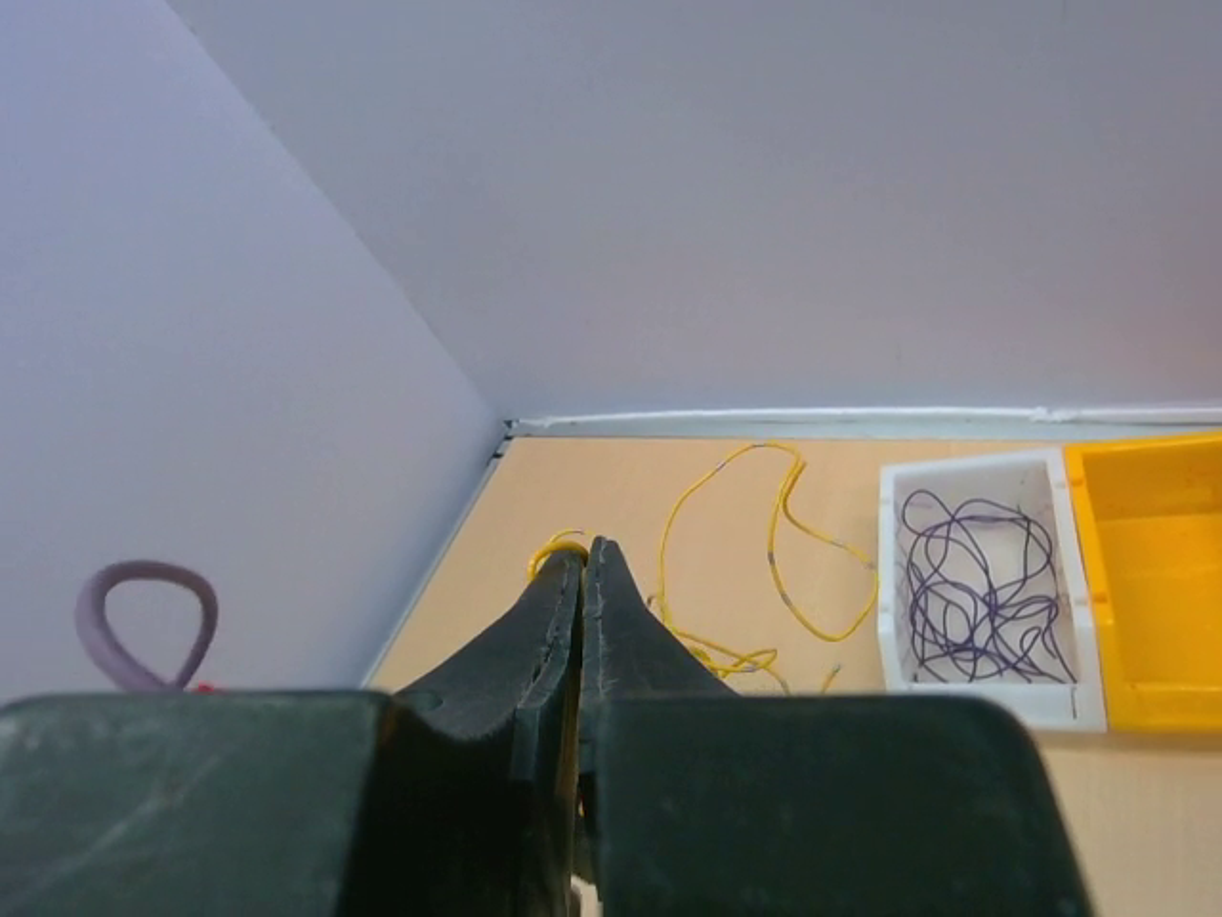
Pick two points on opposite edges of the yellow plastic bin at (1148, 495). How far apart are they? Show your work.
Actual size: about 18.3 cm
Edge pixels: (1143, 440), (1143, 730)
Apparent size = 730 - 440 = 290 px
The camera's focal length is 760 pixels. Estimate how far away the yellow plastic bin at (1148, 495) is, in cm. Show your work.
Distance from the camera = focal length * actual size / apparent size = 760 * 18.3 / 290 = 48.0 cm
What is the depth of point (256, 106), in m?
0.71
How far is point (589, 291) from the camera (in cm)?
74.1
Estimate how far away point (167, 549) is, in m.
0.65
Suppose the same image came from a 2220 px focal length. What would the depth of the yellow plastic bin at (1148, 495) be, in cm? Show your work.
Distance from the camera = focal length * actual size / apparent size = 2220 * 18.3 / 290 = 140.1 cm
